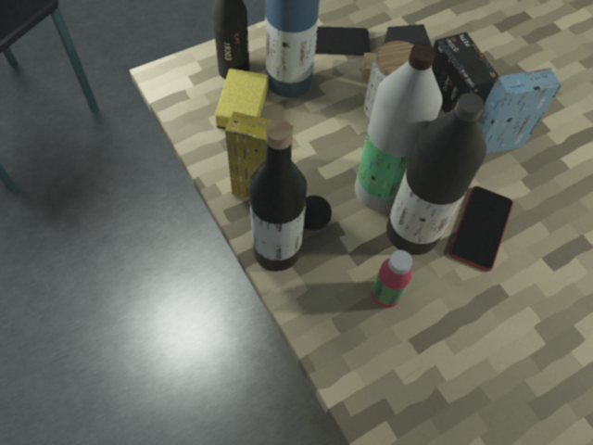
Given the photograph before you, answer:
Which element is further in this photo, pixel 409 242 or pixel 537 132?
pixel 537 132

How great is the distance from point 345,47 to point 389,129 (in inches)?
16.25

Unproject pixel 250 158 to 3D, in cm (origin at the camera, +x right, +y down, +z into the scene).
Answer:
(-6.8, -9.5, 84.6)

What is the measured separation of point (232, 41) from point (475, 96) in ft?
1.596

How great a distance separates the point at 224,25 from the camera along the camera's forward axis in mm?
957

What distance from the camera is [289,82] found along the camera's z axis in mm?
1024

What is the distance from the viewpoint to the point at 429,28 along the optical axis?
1.165 meters

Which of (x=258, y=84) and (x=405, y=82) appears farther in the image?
(x=258, y=84)

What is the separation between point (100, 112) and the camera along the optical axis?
6.369ft

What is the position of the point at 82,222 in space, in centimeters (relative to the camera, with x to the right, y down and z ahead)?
(-65.2, -0.1, 173.0)

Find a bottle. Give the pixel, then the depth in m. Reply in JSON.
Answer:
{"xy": [437, 177], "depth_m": 0.722}

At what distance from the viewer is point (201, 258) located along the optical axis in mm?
1686

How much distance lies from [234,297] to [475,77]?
94.2cm

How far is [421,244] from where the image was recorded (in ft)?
2.866

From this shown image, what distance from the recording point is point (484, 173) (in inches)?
38.99

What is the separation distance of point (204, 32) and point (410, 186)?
1608 mm

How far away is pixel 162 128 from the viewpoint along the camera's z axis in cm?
102.3

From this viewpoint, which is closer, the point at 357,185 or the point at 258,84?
the point at 357,185
